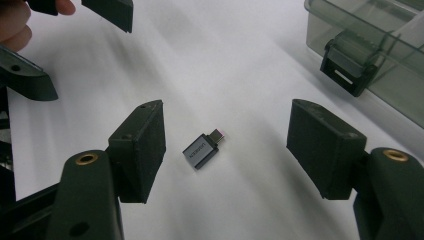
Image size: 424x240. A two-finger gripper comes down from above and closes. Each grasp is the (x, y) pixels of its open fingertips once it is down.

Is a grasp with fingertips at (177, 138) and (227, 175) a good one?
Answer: Yes

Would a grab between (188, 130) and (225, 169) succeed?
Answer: Yes

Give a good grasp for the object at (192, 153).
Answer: [[189, 130], [225, 169]]

